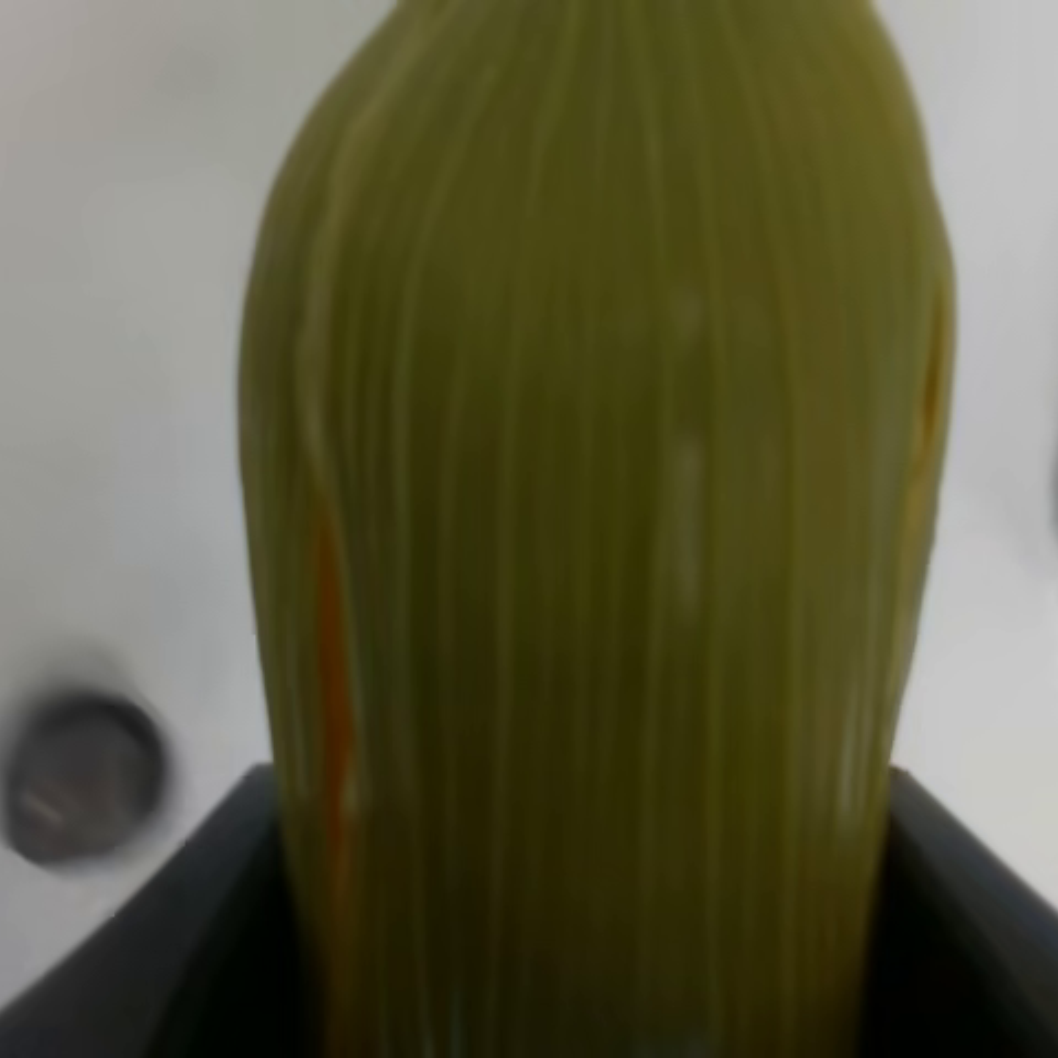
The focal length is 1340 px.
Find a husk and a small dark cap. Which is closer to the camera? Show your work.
Husk: pixel (602, 483), depth ≈ 8.3 cm
Small dark cap: pixel (80, 772), depth ≈ 27.1 cm
Comparison: 8.3 < 27.1
Answer: husk
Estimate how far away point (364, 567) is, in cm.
8.8
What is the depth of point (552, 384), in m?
0.083
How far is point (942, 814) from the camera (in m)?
0.105
